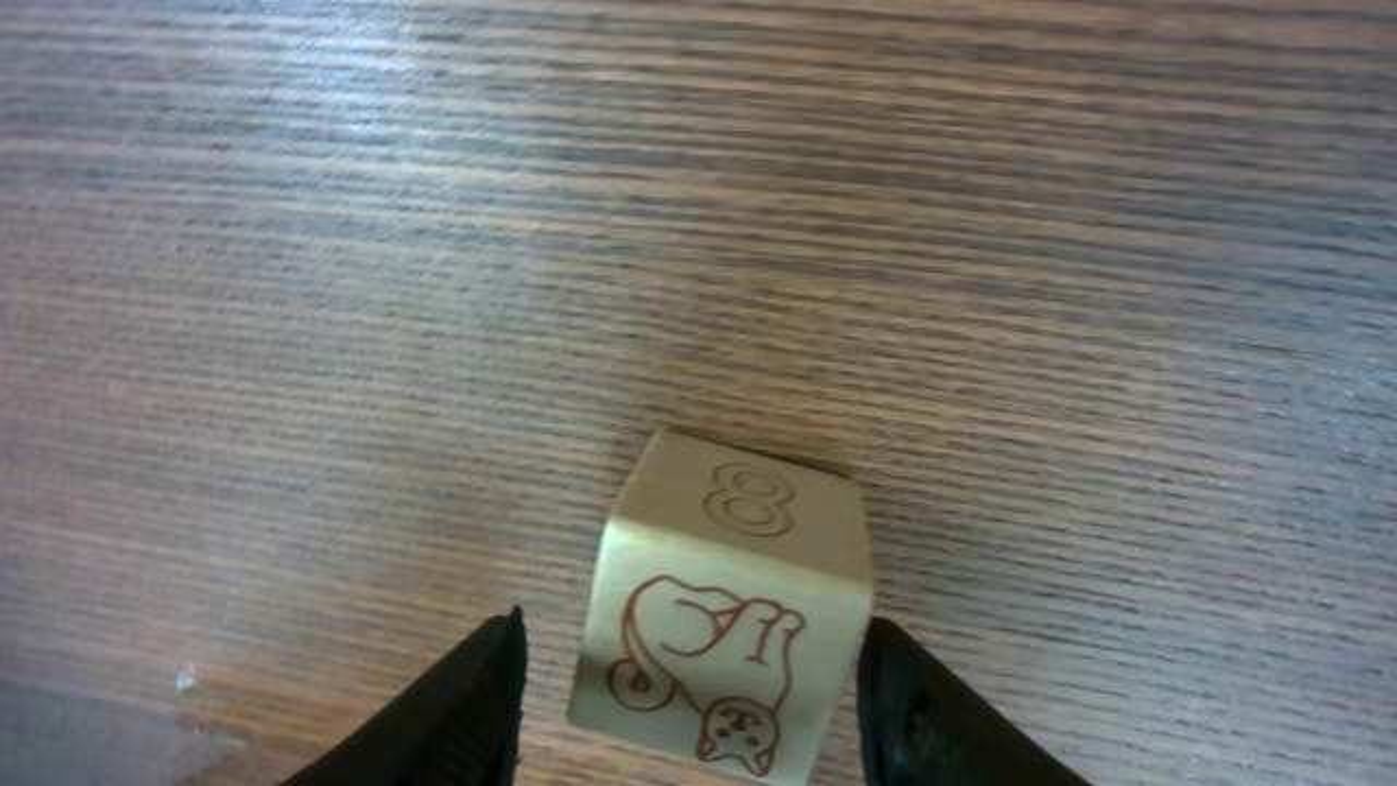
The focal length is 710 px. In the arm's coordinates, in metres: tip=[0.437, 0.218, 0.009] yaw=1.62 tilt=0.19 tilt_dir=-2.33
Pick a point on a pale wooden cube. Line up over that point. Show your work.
Pale wooden cube: pixel (730, 610)
Going straight down, the gripper lands at: (690, 651)
Offset right in the image ≈ 0.006 m
Offset up in the image ≈ 0.016 m
Image right, in the arm's axes = (cos(yaw), sin(yaw)) = (cos(1.62), sin(1.62)) = (-0.049, 0.999)
Image up, in the arm's axes = (-sin(yaw), cos(yaw)) = (-0.999, -0.049)
Move = offset right · image right + offset up · image up = 0.006 · (-0.049, 0.999) + 0.016 · (-0.999, -0.049) = (-0.016, 0.005) m
Goal = tip + move = (0.437, 0.218) + (-0.016, 0.005) = (0.421, 0.223) m
Length of the move = √((-0.016)² + 0.005²) = 0.017 m
Lined up before moving (within 0.02 m)? 0.017 < 0.02, so yes
